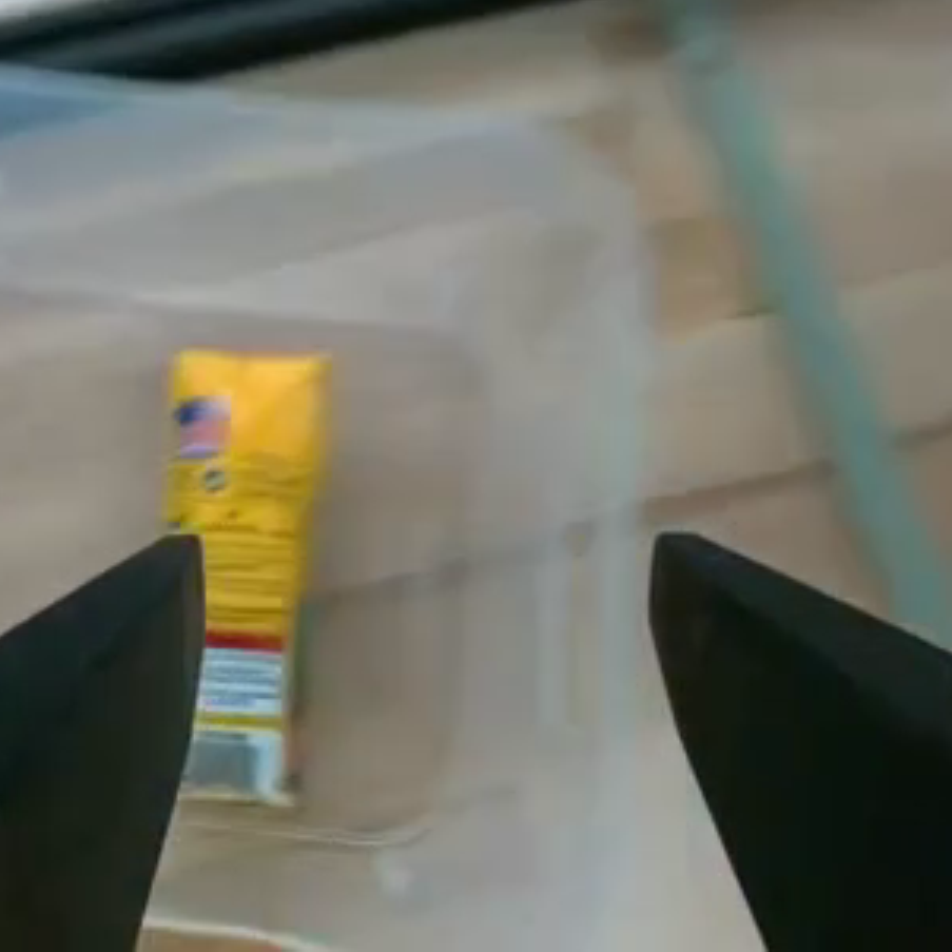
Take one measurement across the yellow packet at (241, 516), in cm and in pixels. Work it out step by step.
Actual span: about 9.2 cm
Edges: (225, 799), (250, 360)
Span in the image = sqrt((250 - 225)^2 + (799 - 360)^2) = 440 px
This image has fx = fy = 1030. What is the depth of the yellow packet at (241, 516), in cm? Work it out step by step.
Distance from the camera = focal length * actual span / span in the image = 1030 * 9.2 / 440 = 21.5 cm
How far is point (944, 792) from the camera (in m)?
0.064
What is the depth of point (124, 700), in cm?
7.8
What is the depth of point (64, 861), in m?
0.067
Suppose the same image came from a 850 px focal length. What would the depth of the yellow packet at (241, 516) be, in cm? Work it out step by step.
Distance from the camera = focal length * actual span / span in the image = 850 * 9.2 / 440 = 17.8 cm
